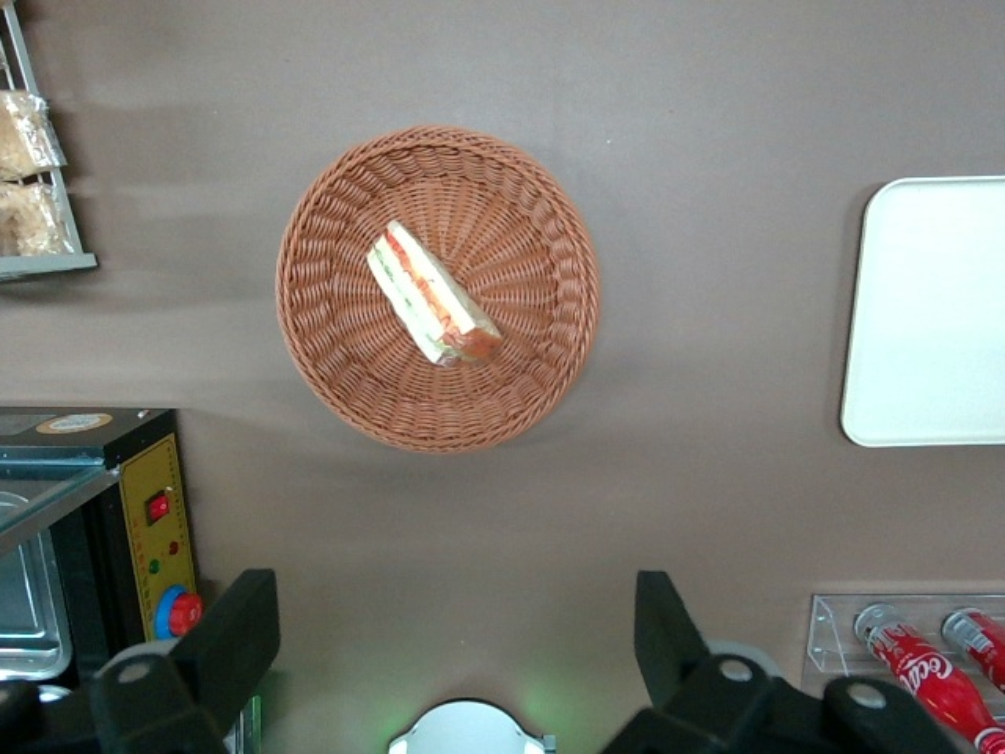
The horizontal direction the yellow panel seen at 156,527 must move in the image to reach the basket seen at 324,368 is right.
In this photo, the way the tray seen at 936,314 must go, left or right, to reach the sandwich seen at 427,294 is left.
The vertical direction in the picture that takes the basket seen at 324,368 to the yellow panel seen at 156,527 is down.
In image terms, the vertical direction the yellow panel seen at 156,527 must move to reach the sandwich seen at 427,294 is up.
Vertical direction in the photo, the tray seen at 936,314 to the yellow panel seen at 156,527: down.
